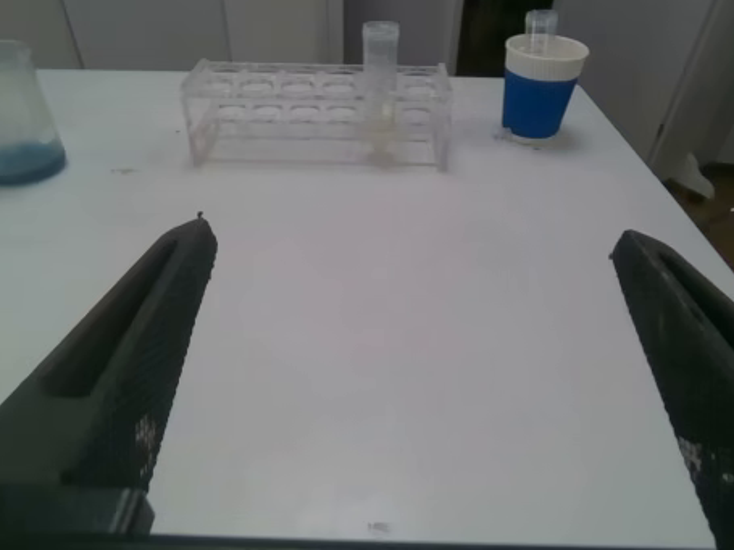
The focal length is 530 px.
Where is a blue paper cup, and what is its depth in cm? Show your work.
Location: (541, 76)
Opposite edges: (542, 138), (547, 43)
Span in the image = √((547 − 542)² + (138 − 43)²) = 95 px
Real span ≈ 9.2 cm
Distance from the camera = focal length × real span ÷ span in the image = 530 × 9.2 ÷ 95 = 51.3 cm
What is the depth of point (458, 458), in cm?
26.7
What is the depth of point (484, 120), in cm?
57.9
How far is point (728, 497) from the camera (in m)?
0.079
